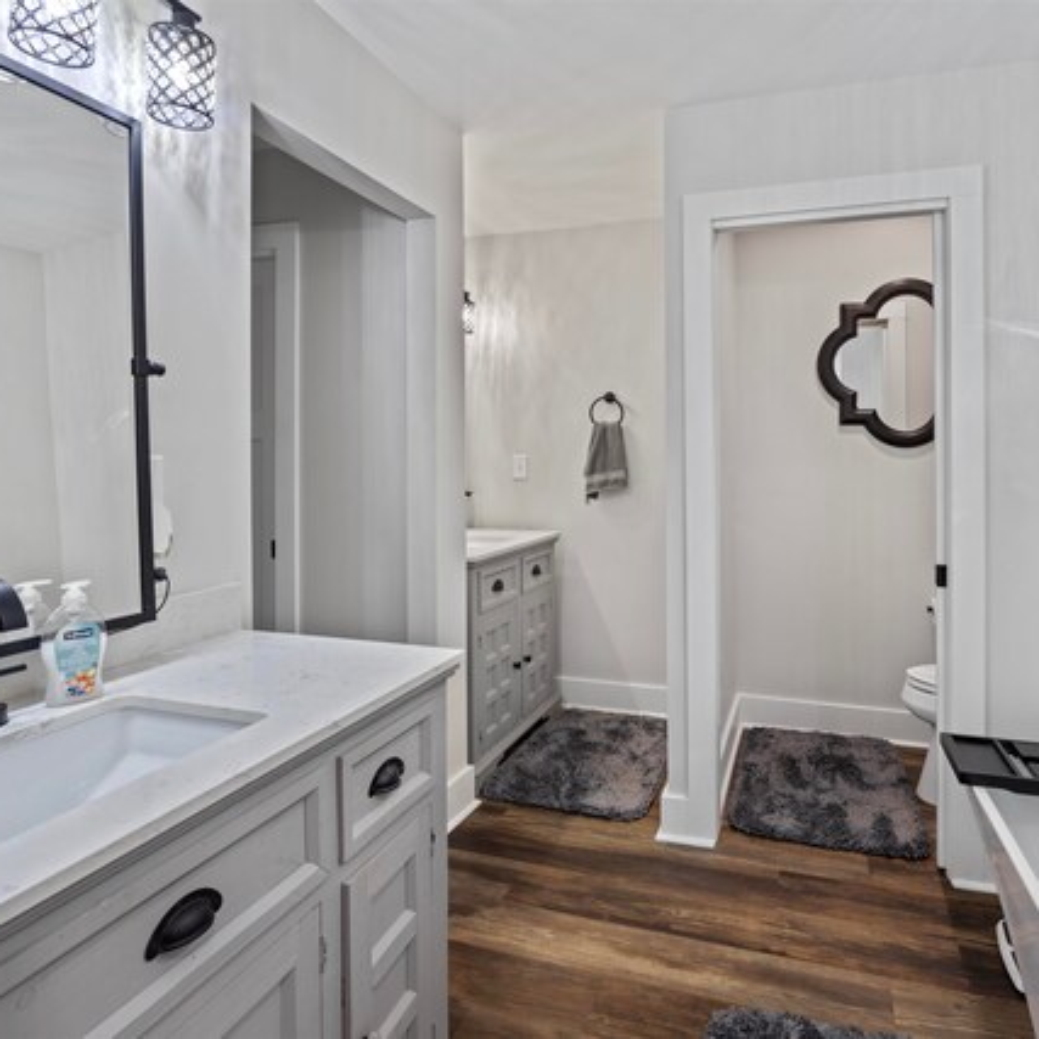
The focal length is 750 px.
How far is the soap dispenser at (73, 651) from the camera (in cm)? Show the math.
Opposite edges: (68, 582), (82, 702)
Real span ≈ 19.3 cm
Span in the image = √((82 − 68)² + (702 − 582)²) = 121 px
Depth = focal length × real span / span in the image = 750 × 19.3 / 121 = 119.6 cm
